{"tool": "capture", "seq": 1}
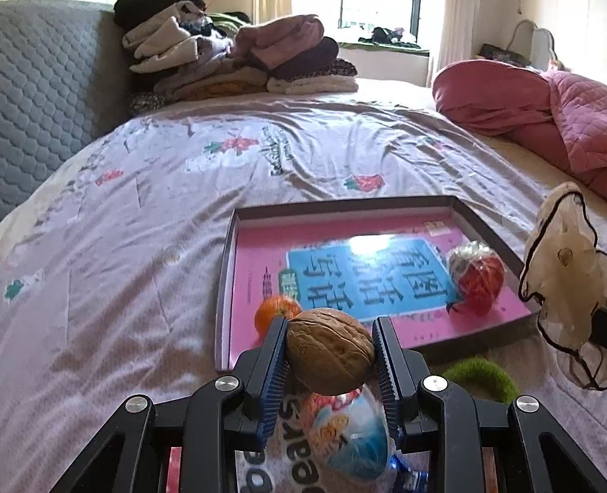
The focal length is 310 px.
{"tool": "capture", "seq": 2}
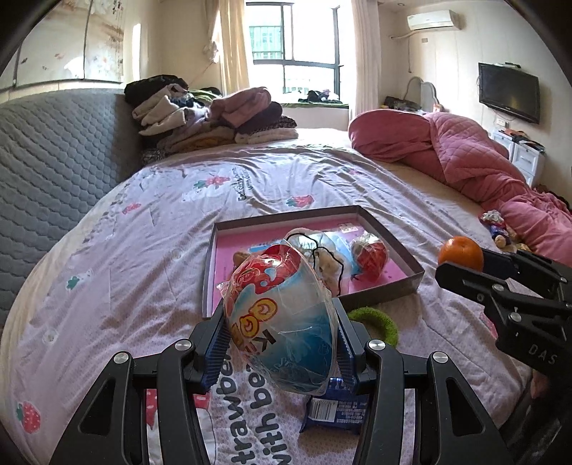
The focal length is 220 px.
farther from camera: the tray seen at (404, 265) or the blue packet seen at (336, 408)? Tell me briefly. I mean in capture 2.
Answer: It would be the tray.
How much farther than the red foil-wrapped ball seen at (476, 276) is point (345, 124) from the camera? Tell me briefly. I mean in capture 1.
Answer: Close to 46.7 cm.
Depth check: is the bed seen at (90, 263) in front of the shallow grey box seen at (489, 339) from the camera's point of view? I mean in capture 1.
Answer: No
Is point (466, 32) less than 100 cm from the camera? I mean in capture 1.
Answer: No
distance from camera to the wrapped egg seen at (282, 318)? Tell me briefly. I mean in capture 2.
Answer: Depth: 7.6 cm.
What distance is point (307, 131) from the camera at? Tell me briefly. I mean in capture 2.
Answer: Point (307, 131) sits about 142.5 cm away.
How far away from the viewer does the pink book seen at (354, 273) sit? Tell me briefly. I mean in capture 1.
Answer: The camera is 31.5 cm from the pink book seen at (354, 273).
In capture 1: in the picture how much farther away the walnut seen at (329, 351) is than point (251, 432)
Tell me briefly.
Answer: The walnut seen at (329, 351) sits 3.2 cm further back.
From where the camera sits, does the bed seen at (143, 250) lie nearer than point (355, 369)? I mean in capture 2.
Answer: No
